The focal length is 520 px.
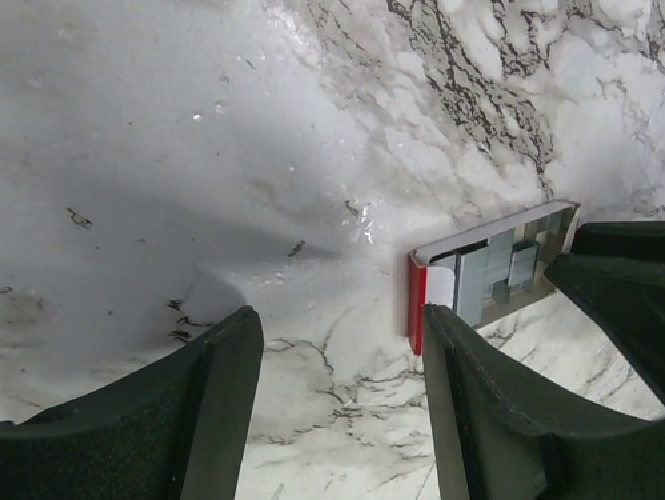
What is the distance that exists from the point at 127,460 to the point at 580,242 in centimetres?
19.0

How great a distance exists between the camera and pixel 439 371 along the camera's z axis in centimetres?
11.6

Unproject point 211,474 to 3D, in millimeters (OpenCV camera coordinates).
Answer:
(-22, 42, 98)

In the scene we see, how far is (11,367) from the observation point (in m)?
0.128

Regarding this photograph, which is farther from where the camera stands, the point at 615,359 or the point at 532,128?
the point at 615,359

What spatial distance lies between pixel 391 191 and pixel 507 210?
0.053 meters

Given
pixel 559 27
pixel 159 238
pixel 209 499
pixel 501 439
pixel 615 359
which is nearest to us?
pixel 501 439

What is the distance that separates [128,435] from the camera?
6.9cm

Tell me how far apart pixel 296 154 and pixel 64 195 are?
2.13 inches

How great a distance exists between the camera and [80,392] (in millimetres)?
140

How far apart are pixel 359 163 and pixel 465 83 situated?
40 millimetres

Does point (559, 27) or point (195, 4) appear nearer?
point (195, 4)

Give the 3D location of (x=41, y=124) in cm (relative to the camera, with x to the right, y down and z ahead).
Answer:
(-5.8, -2.5, 10.8)

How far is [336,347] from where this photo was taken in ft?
0.577

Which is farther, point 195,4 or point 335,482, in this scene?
point 335,482

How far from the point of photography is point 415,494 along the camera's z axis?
0.810 feet

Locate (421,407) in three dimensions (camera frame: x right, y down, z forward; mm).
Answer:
(37, 66, 216)

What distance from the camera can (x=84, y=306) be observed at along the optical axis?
129 mm

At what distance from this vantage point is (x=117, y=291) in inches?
5.17

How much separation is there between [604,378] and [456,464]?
0.237 metres

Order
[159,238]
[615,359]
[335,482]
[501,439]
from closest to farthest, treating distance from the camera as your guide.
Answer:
[501,439] < [159,238] < [335,482] < [615,359]

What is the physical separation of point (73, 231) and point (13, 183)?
1.5cm

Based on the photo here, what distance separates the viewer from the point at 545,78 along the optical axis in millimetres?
163
